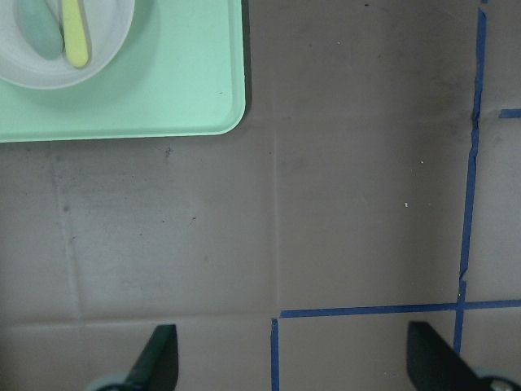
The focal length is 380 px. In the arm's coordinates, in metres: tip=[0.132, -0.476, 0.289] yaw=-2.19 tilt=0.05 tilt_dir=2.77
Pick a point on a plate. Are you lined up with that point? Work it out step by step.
Plate: pixel (107, 16)
Spot straight below the gripper: (270, 210)
Error right in the image ≈ -0.168 m
Error up in the image ≈ 0.213 m
Image right, in the arm's axes = (cos(yaw), sin(yaw)) = (cos(-2.19), sin(-2.19)) = (-0.580, -0.814)
Image up, in the arm's axes = (-sin(yaw), cos(yaw)) = (0.814, -0.580)
Move = error right · image right + error up · image up = -0.168 · (-0.580, -0.814) + 0.213 · (0.814, -0.580) = (0.271, 0.013) m
New position = tip + move = (0.132, -0.476) + (0.271, 0.013) = (0.403, -0.463) m
Distance to move = √(0.271² + 0.013²) = 0.271 m
Lined up (within 0.02 m)? 0.271 ≥ 0.02, so no
